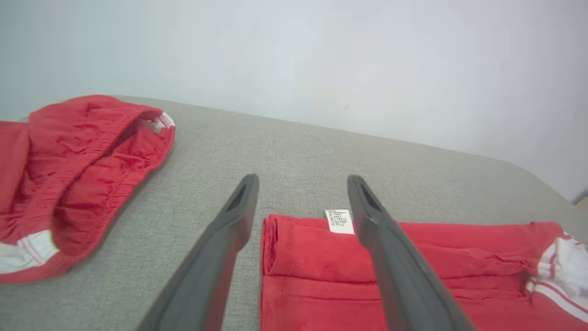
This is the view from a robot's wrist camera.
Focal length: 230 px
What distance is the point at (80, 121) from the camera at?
23.1 cm

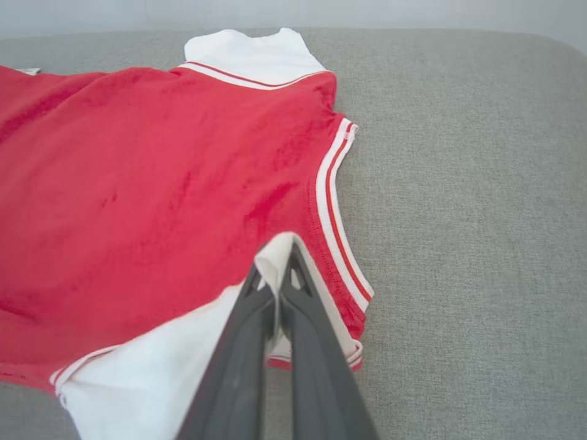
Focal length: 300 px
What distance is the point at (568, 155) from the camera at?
26.3 cm

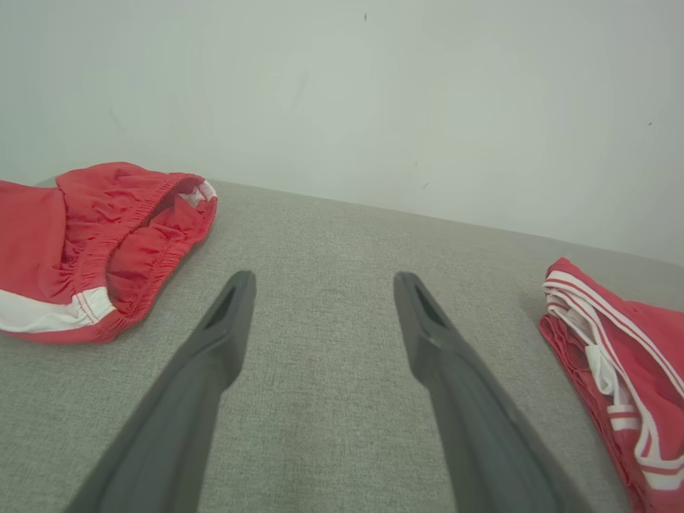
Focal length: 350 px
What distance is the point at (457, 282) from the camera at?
33.9 cm

